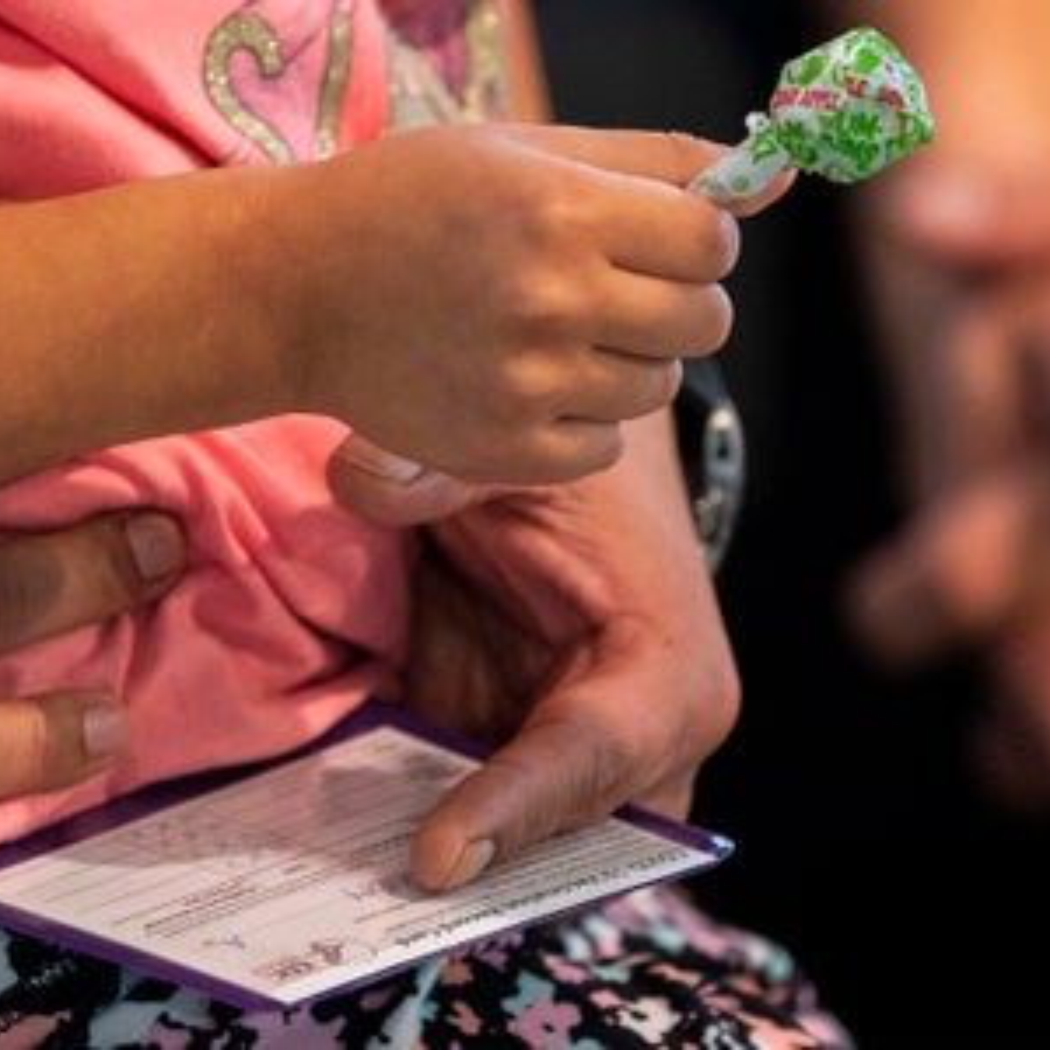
Operator: Planning a pinch grasp on the lollipop: how wide is it? Reply in plain English.
Robot: Probably around 2.3 centimeters.
Operator: What distance separates the lollipop from the camera? Reply in plain English.
Robot: About 66.1 centimeters from the camera.
